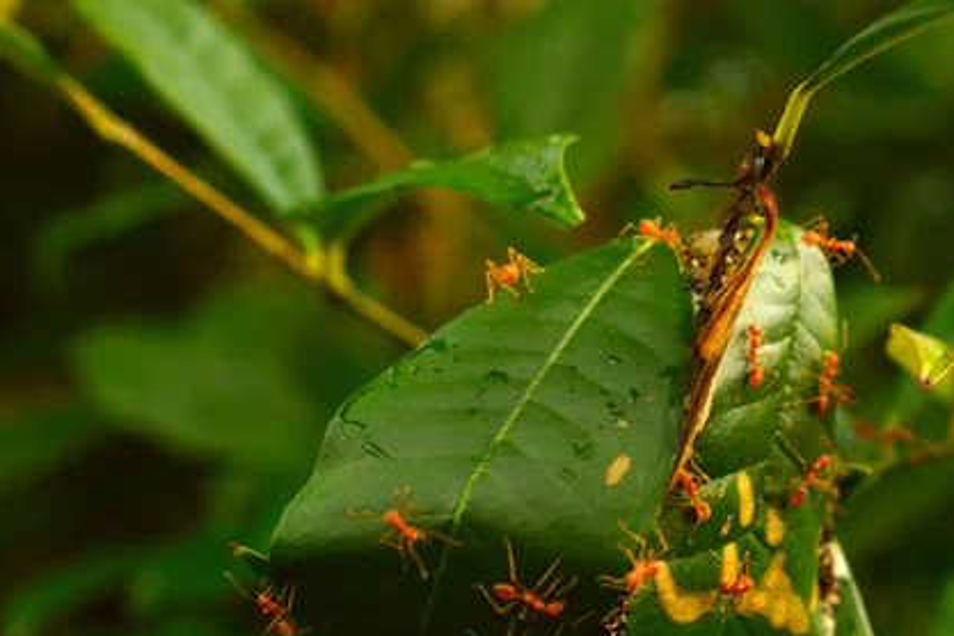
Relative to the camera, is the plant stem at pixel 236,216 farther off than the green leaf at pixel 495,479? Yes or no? Yes
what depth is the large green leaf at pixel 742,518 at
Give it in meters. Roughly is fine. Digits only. 0.24
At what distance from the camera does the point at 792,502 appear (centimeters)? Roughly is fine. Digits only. 25
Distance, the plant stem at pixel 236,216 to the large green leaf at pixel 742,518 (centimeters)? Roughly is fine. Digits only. 14
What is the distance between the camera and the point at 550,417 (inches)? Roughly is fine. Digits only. 9
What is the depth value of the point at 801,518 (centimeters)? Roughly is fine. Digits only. 25
